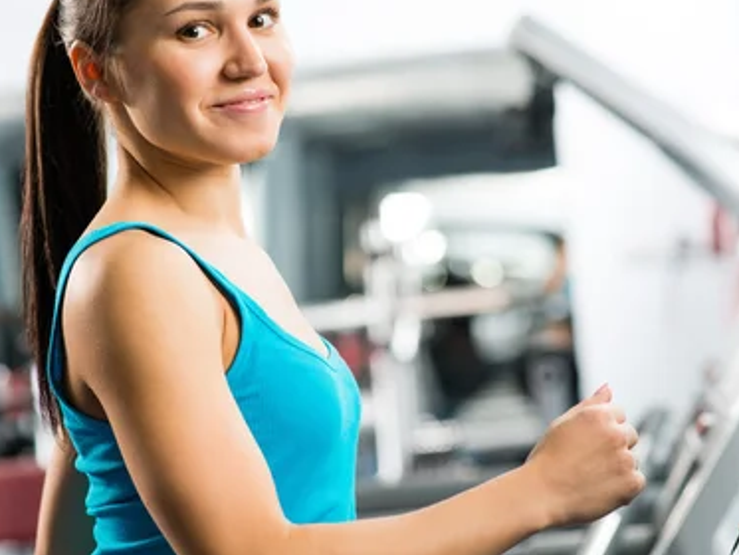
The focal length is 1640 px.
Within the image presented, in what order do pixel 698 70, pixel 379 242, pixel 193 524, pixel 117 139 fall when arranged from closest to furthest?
pixel 193 524 < pixel 117 139 < pixel 698 70 < pixel 379 242

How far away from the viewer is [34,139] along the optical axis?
1255 mm

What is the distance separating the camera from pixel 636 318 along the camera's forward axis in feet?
24.2

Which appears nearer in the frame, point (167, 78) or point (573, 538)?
point (167, 78)

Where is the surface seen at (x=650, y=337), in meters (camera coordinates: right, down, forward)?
(1.26, 0.27, 7.38)

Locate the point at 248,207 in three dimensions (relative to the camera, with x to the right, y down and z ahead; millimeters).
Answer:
(-837, -487, 11370)

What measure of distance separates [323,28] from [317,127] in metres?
5.95

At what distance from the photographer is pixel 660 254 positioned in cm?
733

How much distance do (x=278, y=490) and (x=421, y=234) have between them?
533 inches

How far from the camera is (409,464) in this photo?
6.41m

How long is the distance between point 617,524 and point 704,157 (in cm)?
60

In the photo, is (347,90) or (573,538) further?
(347,90)

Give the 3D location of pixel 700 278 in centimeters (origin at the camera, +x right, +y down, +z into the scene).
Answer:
(147, 0, 733)

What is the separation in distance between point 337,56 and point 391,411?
1.76 m

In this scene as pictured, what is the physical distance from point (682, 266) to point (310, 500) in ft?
21.1

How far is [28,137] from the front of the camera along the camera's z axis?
1.27 metres

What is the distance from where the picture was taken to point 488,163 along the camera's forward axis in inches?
643

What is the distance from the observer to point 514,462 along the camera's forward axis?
5577 millimetres

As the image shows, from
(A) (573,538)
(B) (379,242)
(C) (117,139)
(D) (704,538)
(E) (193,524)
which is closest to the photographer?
(E) (193,524)

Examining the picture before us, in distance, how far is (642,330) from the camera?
7.39 m

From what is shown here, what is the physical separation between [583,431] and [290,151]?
11.6 metres

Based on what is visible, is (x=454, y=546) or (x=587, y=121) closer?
(x=454, y=546)

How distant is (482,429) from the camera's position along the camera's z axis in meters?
7.22
